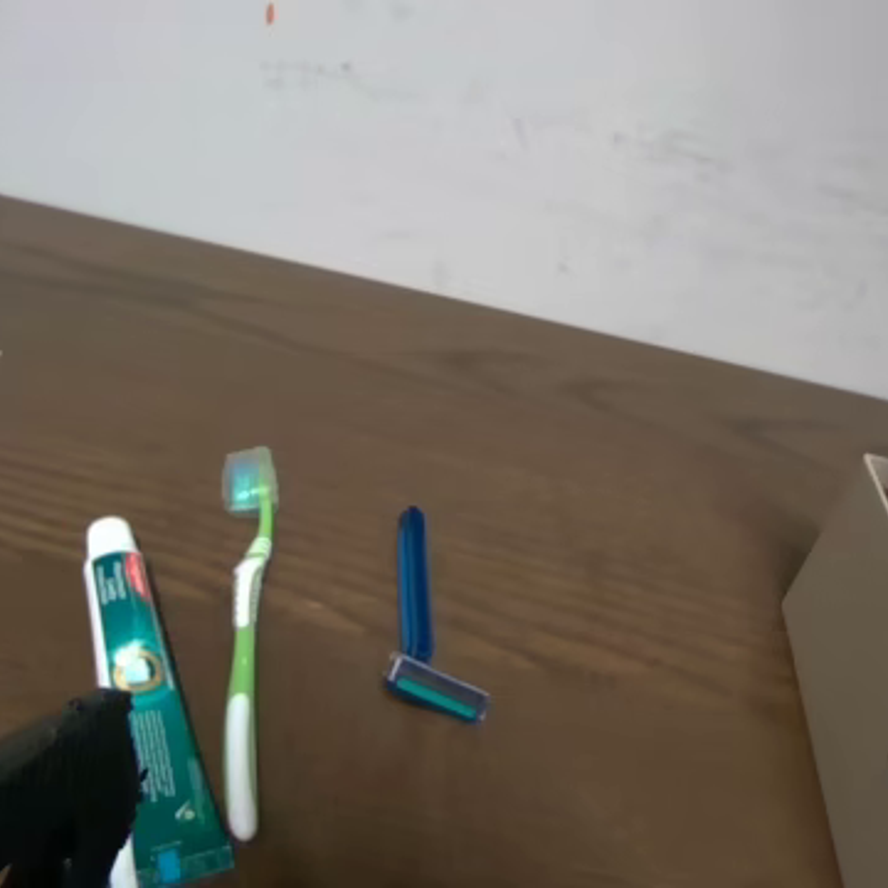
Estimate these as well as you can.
Q1. After a quarter turn to the left, which edge would the teal Colgate toothpaste tube be closer to, the top or bottom?
A1. Bottom

Q2. Is the gripper's right side, from the camera's view, the side facing the teal Colgate toothpaste tube?
A2. No

